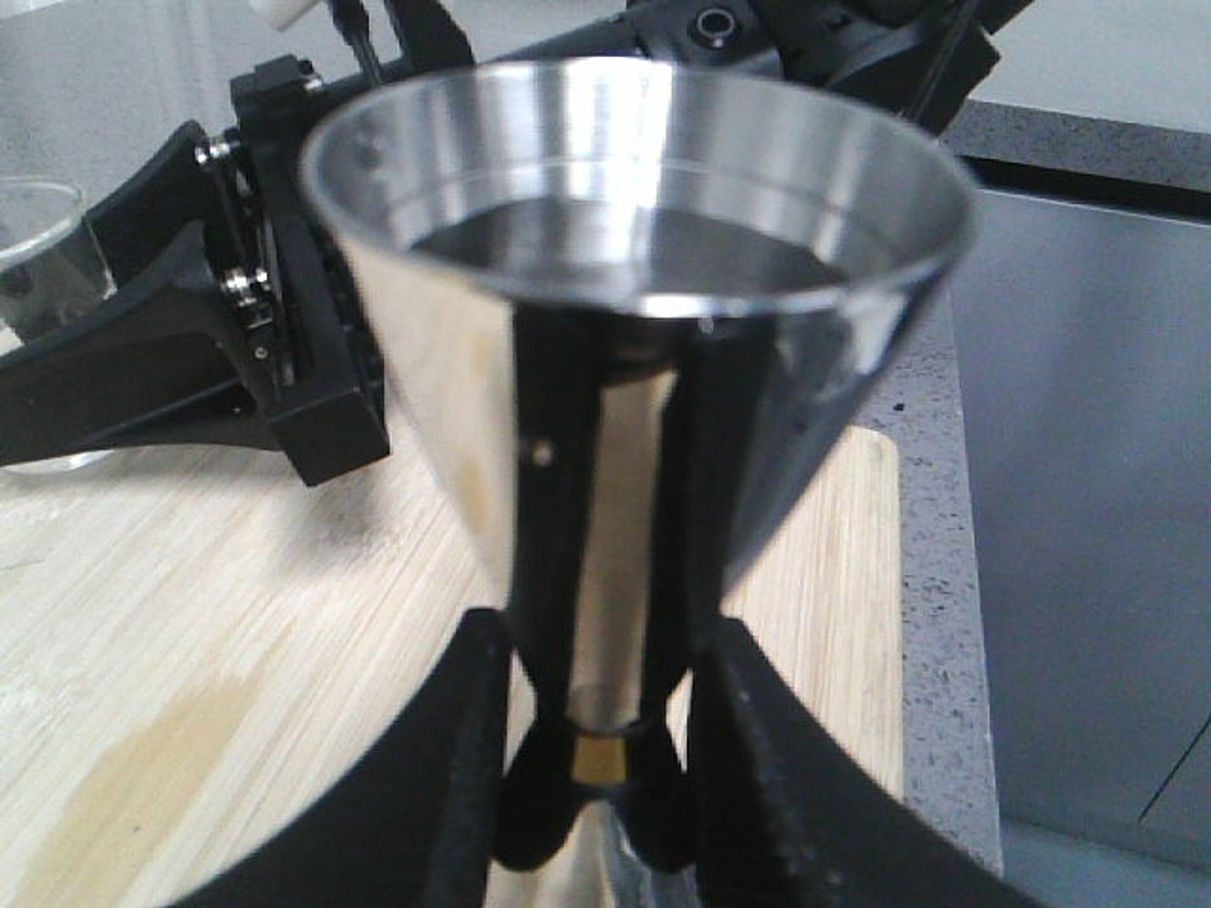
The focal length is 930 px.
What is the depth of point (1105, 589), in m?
0.796
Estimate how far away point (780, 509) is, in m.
0.109
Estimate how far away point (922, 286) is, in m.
0.094
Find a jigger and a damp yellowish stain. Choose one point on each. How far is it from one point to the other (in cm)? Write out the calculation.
Jigger: at (640, 279), depth ~ 11.7 cm
Damp yellowish stain: at (133, 799), depth ~ 17.0 cm
Gap across the image ~ 12.5 cm
Depth gap = 17.0 - 11.7 = 5.3 cm
Distance = sqrt(gap across the image**2 + depth gap**2) = sqrt(12.5**2 + 5.3**2) = 13.6 cm
